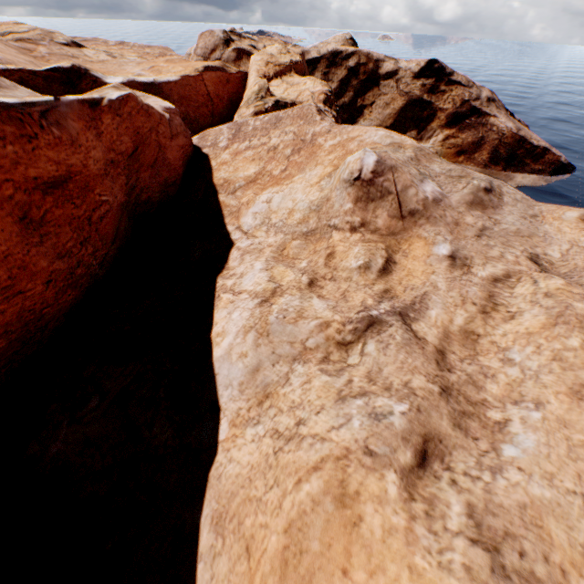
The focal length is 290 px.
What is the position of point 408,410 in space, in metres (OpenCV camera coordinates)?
(3.03, 3.07, 7.59)

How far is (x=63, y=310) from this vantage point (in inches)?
447

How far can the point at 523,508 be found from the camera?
6.09 metres

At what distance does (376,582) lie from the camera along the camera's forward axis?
5.59 m

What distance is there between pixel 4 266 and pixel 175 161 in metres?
12.8

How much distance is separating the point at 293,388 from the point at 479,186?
472 inches

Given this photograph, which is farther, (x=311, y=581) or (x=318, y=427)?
(x=318, y=427)

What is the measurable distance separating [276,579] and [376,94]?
153ft

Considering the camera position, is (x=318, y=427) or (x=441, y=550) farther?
(x=318, y=427)

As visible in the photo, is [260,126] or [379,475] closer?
[379,475]

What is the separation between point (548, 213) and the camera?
12938 mm

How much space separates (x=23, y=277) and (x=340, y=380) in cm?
1010

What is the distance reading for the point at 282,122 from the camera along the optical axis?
63.6 ft

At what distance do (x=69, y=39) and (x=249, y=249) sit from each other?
37620mm

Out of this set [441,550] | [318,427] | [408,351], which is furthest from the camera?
[408,351]

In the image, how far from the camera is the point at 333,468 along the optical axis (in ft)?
22.5

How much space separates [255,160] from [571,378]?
18.1 m

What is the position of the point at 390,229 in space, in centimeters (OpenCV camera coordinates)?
(426, -272, 1270)

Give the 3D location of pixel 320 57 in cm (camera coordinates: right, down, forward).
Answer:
(379, -3098, 3850)

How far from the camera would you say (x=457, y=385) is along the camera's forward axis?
864 centimetres

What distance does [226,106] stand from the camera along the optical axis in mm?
30672

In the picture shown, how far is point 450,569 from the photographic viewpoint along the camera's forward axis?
5473mm

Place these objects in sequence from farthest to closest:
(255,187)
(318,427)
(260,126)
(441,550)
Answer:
(260,126) → (255,187) → (318,427) → (441,550)
